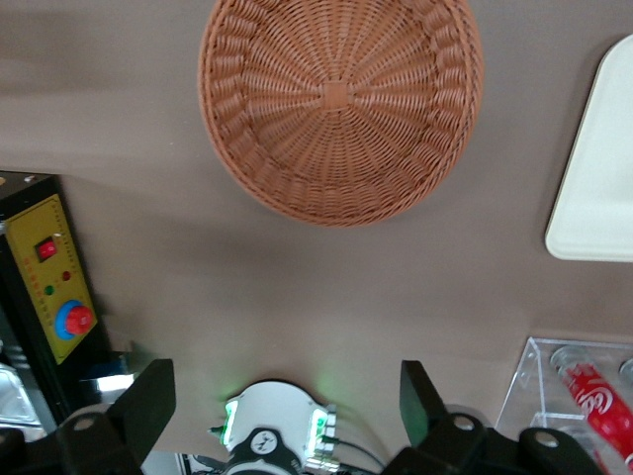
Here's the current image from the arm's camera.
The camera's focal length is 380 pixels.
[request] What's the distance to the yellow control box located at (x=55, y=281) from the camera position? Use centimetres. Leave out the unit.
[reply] 53.1
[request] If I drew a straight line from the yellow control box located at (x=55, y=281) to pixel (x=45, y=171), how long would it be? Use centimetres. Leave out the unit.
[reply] 15.3
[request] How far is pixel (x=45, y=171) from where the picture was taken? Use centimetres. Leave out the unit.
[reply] 52.7
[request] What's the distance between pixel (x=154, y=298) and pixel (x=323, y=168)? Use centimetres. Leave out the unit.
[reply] 35.6
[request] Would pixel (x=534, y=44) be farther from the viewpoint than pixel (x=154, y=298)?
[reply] no
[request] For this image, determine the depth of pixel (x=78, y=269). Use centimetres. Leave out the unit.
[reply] 57.6
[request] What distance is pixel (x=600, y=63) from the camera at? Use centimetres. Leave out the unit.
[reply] 40.5
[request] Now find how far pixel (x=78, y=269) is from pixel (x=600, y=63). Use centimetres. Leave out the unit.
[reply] 72.2
